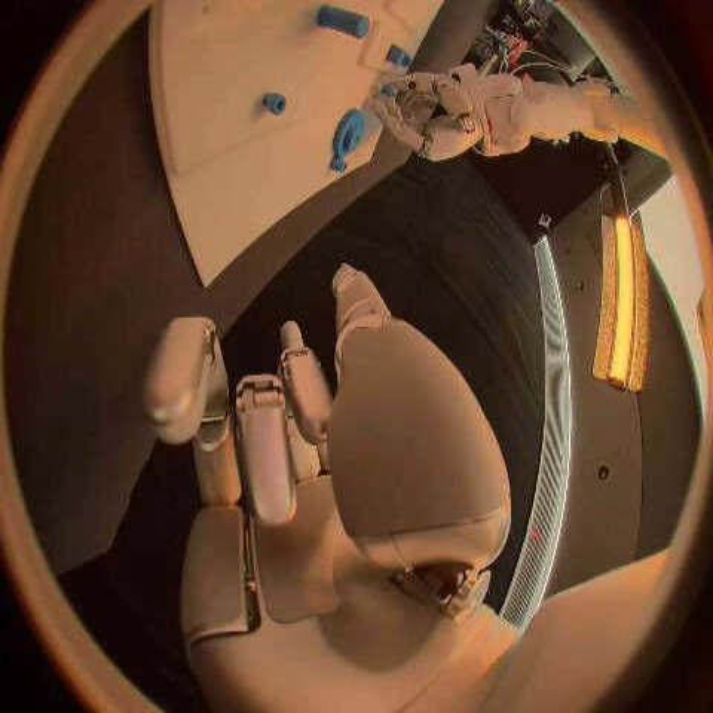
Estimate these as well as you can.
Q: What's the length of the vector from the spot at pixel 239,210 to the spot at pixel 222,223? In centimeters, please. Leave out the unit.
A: 2.3
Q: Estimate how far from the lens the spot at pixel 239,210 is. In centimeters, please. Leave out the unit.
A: 16.6
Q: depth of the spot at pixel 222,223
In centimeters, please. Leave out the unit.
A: 15.5
